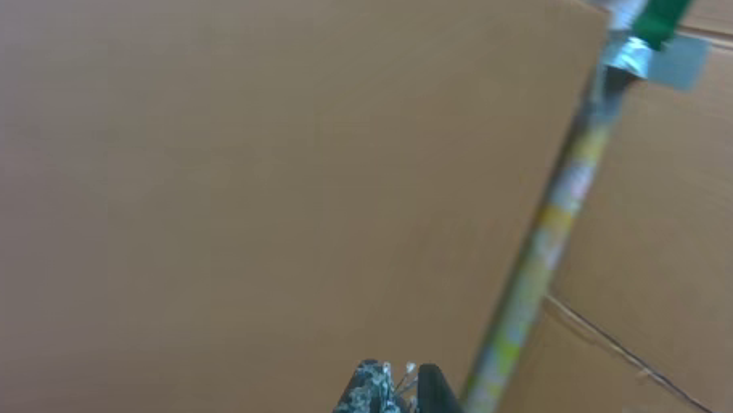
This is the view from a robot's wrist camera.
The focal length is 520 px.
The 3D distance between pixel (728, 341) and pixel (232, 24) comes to 46cm.
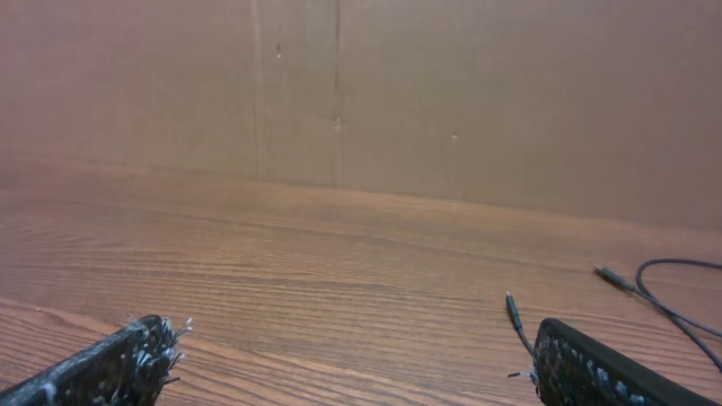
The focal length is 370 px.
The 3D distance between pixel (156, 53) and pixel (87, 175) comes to 26cm.
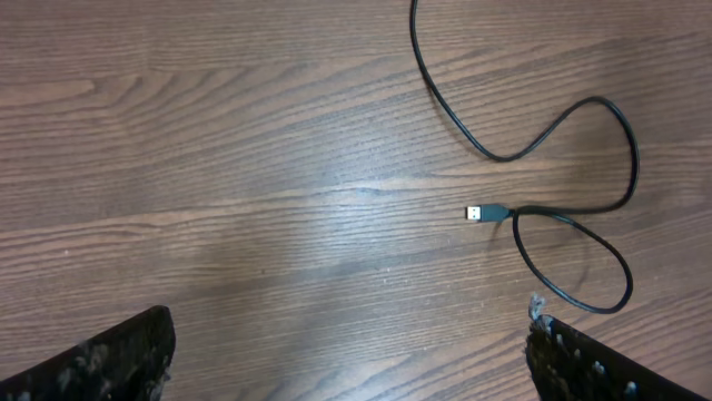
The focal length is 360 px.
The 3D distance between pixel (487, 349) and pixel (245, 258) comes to 24cm.
